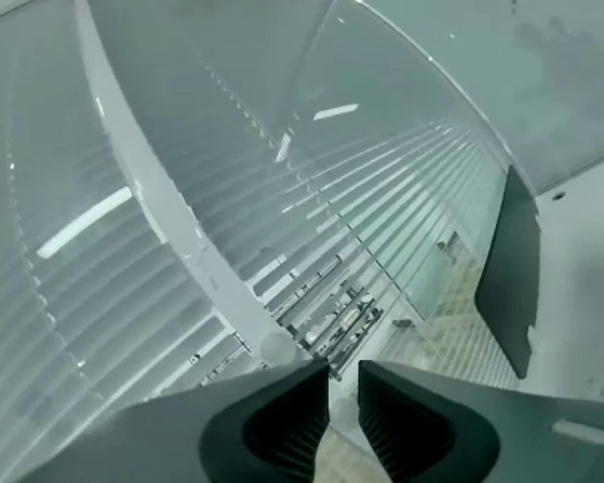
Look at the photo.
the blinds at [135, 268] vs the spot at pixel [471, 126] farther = The spot at pixel [471, 126]
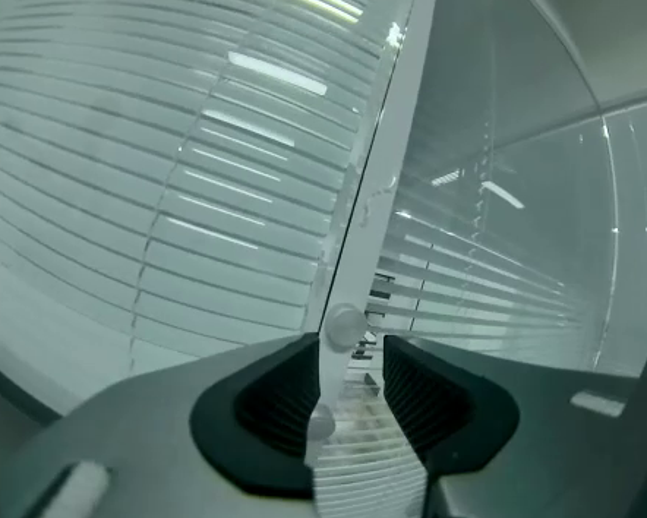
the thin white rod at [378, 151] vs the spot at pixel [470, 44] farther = The spot at pixel [470, 44]
